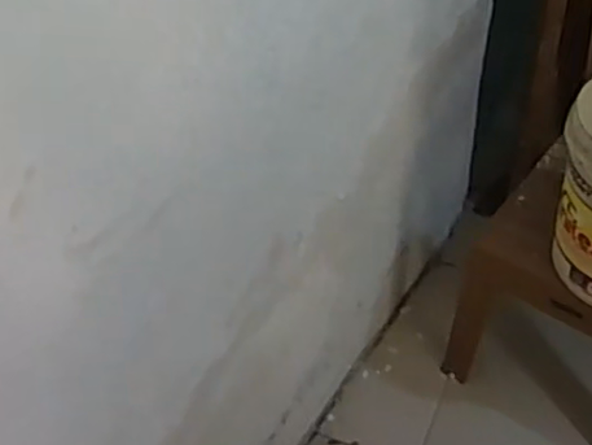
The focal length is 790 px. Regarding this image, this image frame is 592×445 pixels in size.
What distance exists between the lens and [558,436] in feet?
5.68

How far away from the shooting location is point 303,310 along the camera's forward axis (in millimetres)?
1533

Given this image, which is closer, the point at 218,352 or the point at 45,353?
the point at 45,353

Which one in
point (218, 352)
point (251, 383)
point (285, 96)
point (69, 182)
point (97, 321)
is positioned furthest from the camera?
point (251, 383)

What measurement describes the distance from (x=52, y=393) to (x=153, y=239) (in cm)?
22.4

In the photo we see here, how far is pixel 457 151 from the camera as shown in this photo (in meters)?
2.08

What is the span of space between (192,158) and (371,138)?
1.814 feet

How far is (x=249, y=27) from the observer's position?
3.366 feet

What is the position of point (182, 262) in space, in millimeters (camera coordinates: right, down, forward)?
(-160, 56, 1132)

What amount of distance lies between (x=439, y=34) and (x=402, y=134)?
8.80 inches

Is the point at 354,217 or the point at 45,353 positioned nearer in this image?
the point at 45,353

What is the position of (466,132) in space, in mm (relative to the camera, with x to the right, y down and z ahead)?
(458, -239, 2082)

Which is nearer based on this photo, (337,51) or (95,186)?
(95,186)

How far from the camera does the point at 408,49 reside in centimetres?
151.5

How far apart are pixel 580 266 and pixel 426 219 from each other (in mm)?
667

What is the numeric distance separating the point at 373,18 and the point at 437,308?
3.098 feet

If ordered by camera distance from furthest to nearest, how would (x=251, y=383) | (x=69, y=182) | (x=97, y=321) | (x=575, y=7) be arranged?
(x=575, y=7)
(x=251, y=383)
(x=97, y=321)
(x=69, y=182)

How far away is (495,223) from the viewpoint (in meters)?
1.74

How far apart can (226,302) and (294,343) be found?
30.4 cm

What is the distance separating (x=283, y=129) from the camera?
3.954 ft

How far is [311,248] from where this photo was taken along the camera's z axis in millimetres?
1468

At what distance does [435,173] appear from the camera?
1981mm

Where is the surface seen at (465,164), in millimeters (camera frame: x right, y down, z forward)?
(471, -162, 2160)
